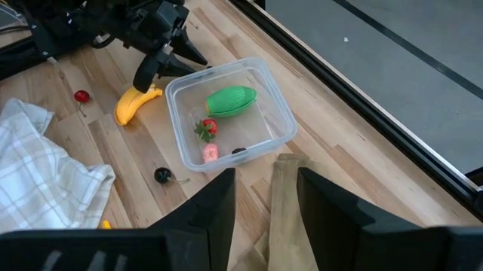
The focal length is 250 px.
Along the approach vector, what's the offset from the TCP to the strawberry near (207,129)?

Approximately 10.9 inches.

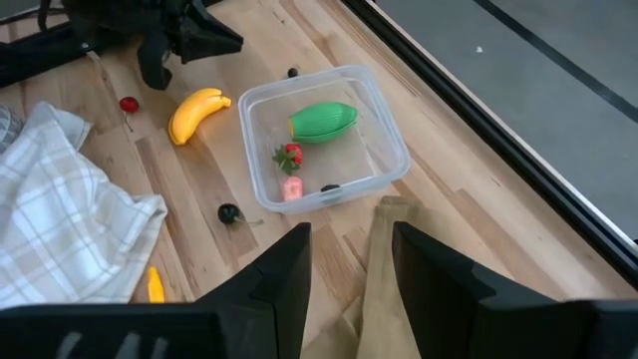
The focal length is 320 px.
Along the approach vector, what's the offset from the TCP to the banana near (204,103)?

Approximately 14.2 inches.

